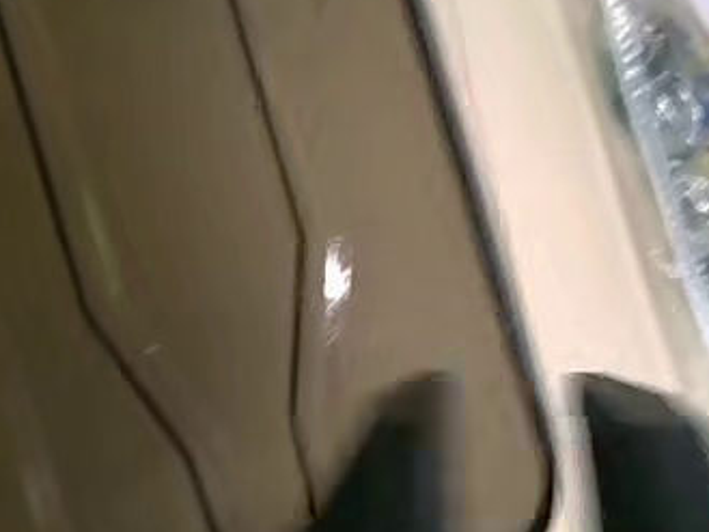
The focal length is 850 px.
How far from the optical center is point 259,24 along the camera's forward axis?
0.159 metres

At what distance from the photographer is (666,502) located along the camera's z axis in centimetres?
6.9

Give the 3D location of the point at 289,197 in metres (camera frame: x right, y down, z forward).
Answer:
(-0.012, -0.012, 0.158)

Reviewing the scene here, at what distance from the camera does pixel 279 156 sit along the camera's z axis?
158mm

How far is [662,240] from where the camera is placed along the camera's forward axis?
1.448 ft

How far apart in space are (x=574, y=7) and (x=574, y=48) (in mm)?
24

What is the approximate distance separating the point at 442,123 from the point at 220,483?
0.078m

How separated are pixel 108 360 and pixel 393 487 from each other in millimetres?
85

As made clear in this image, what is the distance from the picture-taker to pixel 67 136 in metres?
0.154

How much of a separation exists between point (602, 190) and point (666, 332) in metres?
0.083

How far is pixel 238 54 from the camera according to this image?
15.9cm

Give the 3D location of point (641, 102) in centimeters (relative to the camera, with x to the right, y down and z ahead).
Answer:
(15.1, -8.6, 45.0)

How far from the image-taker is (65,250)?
15.0 centimetres

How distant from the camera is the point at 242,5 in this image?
15.9 centimetres

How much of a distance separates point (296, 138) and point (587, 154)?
0.309 m

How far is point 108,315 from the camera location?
14.9 cm

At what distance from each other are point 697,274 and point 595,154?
8.7 centimetres

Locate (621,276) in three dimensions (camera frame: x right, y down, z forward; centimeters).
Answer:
(13.7, 0.6, 43.1)
